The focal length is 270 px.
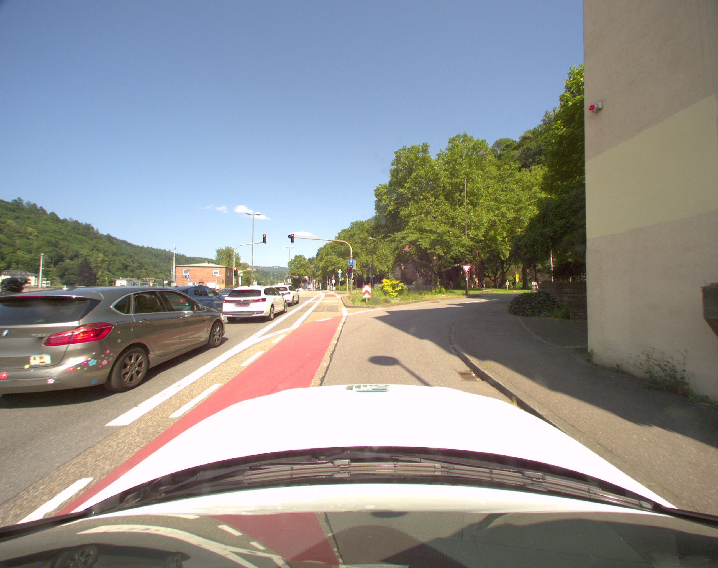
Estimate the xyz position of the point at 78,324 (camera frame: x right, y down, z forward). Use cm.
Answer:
(-377, 55, 354)

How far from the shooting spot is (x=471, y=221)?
98.6 feet

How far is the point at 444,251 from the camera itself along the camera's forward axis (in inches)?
855

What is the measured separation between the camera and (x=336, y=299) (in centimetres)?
2539

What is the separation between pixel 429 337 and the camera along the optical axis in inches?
292

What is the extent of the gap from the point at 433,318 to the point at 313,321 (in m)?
4.89

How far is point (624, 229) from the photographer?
3.94 metres

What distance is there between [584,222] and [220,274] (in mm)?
73920

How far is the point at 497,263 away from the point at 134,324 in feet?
250

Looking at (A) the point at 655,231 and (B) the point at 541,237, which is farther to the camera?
(B) the point at 541,237

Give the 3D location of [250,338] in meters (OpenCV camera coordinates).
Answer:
(-3.26, 1.59, 7.74)

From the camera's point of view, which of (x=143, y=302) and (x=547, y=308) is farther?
(x=547, y=308)

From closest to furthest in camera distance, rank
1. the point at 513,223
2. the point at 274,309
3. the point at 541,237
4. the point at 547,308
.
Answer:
1. the point at 547,308
2. the point at 274,309
3. the point at 541,237
4. the point at 513,223

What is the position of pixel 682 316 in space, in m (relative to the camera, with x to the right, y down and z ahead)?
(3.70, 0.39, 3.13)

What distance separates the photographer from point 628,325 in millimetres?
3884

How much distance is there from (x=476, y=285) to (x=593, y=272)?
5638cm

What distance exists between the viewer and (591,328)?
14.5ft

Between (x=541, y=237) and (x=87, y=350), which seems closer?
(x=87, y=350)

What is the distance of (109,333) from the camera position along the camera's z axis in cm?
373

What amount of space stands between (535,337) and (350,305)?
11.0m

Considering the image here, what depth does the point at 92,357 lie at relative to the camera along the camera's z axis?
11.7ft

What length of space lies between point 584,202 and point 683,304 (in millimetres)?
2126

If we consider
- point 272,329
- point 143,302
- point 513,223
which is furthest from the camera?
point 513,223
